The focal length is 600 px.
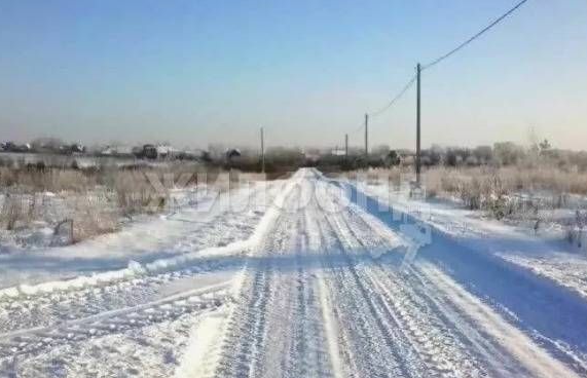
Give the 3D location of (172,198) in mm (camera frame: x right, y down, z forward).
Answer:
(-4693, 379, 23224)

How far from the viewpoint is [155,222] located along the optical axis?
15.2 meters

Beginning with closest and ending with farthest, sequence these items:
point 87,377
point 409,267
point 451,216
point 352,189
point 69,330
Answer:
point 87,377 < point 69,330 < point 409,267 < point 451,216 < point 352,189

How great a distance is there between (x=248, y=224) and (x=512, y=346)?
10.2 m

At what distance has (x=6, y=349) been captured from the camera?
531cm

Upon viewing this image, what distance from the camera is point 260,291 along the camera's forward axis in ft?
25.9

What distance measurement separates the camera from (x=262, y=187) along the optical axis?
37048 mm

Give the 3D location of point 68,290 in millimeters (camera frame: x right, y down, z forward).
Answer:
(-2910, 1309, 7742)

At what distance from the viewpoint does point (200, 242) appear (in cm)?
1178

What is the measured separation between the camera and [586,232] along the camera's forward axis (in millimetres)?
13458

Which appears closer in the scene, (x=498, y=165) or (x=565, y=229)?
(x=565, y=229)

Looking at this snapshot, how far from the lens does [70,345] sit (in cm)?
541

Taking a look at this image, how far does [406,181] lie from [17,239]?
3480 cm

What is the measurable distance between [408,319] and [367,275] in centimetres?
244

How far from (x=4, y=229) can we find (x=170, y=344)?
9128 millimetres

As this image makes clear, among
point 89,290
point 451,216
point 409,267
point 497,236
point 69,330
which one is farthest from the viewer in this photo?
point 451,216

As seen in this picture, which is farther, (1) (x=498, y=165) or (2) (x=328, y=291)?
(1) (x=498, y=165)

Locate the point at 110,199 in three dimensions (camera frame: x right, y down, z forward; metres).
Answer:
(-6.24, 0.37, 20.45)

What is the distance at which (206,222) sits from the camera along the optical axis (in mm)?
15711

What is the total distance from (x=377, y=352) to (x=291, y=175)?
62065mm

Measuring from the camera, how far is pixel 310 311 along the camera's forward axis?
6866mm

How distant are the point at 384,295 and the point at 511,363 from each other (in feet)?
8.58
